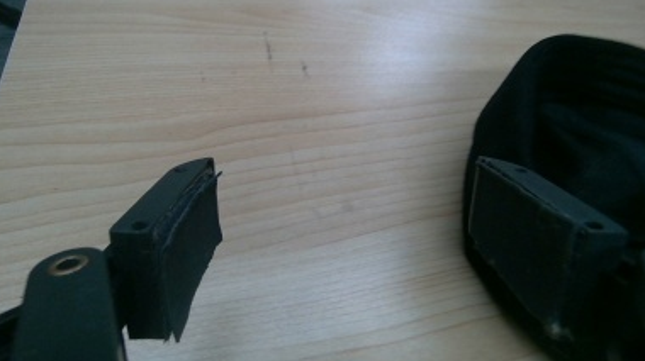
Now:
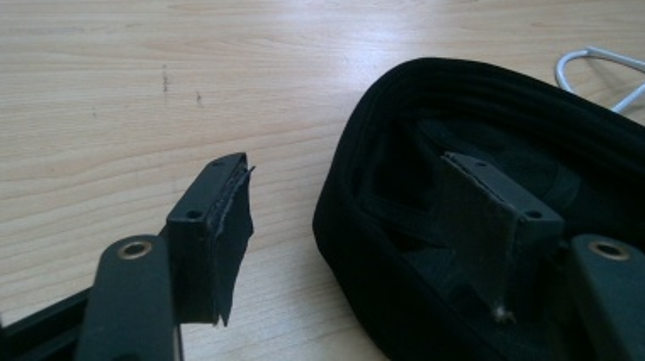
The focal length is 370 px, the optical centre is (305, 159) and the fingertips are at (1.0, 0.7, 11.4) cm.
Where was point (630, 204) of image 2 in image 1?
out of view
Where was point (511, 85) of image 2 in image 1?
out of view
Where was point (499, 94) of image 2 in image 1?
[636, 78]
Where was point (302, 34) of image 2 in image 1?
[399, 7]
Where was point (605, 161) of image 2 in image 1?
out of view
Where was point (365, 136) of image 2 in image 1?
[518, 116]
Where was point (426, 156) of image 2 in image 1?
[565, 142]
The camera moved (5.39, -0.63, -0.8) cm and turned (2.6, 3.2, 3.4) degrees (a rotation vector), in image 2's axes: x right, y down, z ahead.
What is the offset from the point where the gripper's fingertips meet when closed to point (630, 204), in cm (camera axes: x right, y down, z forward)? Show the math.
Same point in image 1: out of view, so can't triangulate
Depth ≈ 21.3 cm
Right of the camera ≈ 18.9 cm
Down from the camera ≈ 2.6 cm
From the fingertips = (right, down, depth) - fingertips = (18.9, 2.6, 21.3) - (1.0, 0.7, 11.4) = (17.9, 1.9, 9.9) cm
Between the fingers? no
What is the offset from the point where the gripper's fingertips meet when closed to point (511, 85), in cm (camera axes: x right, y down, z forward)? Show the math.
Same point in image 1: out of view, so can't triangulate
Depth ≈ 22.5 cm
Right of the camera = (x - centre x) · depth / focal length = (511 - 305) · 22.5 / 370 = 12.5 cm
Down from the camera = (y - centre y) · depth / focal length = (85 - 159) · 22.5 / 370 = -4.5 cm
From the fingertips = (right, down, depth) - fingertips = (12.5, -4.5, 22.5) - (1.0, 0.7, 11.4) = (11.5, -5.2, 11.1) cm
Between the fingers? no
